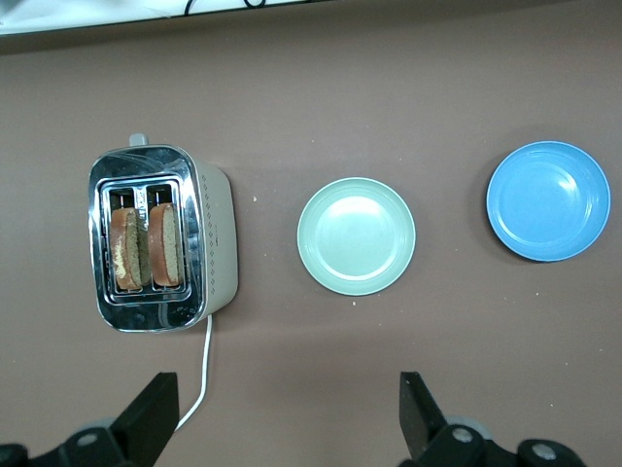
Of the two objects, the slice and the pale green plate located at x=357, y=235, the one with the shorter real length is the slice.
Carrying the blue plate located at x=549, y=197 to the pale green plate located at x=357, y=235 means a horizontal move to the left in the frame.
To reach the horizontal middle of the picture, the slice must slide right.
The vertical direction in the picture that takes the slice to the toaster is up.
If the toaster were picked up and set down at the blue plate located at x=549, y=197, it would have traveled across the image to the right.
